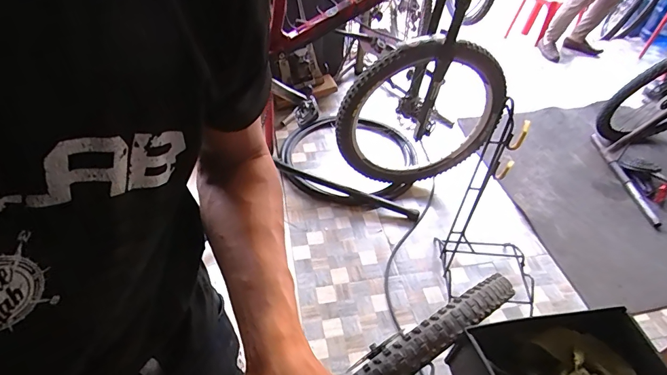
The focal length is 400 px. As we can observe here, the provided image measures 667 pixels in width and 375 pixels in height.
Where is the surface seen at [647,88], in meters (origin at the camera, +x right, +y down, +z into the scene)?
(1.820, -0.573, 2.289)

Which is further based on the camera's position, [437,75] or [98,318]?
[437,75]

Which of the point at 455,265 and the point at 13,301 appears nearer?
the point at 13,301

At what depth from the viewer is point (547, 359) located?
675mm

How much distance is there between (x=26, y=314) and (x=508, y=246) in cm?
161.8

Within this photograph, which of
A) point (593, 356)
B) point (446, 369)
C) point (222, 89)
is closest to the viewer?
point (222, 89)

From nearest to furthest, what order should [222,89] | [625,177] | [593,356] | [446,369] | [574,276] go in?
[222,89]
[593,356]
[446,369]
[574,276]
[625,177]

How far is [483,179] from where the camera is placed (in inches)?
47.79

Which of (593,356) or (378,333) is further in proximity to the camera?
(378,333)

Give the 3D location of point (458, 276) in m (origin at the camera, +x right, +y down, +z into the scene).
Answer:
(0.488, 0.350, 1.547)

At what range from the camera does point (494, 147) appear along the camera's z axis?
1.131 metres

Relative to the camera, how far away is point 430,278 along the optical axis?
1527 mm

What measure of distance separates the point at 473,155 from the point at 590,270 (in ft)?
2.051

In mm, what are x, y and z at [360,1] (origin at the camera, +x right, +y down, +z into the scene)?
(79, -544, 1156)

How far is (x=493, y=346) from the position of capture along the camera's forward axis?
718mm

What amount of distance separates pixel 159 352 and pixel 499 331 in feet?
1.911

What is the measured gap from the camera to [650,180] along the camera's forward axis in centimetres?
185.1

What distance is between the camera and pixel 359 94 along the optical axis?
1.444m

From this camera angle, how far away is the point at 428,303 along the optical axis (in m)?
1.464

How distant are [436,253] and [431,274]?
88 mm

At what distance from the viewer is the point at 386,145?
2.140 m

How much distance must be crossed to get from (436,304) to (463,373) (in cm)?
82.9

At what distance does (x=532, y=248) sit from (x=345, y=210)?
0.809 metres
